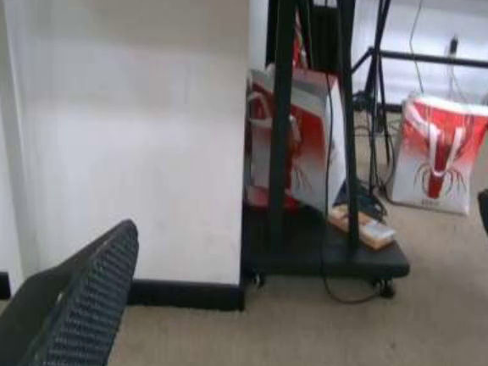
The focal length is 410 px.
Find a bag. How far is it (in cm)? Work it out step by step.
Pixel: (439, 139)
Edges: (394, 145), (474, 160)
Apparent size = √((474 − 394)² + (160 − 145)²) = 81 px
Actual size ≈ 27.7 cm
Distance = focal length × actual size ÷ apparent size = 410 × 27.7 ÷ 81 = 140.2 cm
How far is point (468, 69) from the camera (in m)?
2.907
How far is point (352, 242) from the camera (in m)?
1.062
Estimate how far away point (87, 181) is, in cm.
84.0
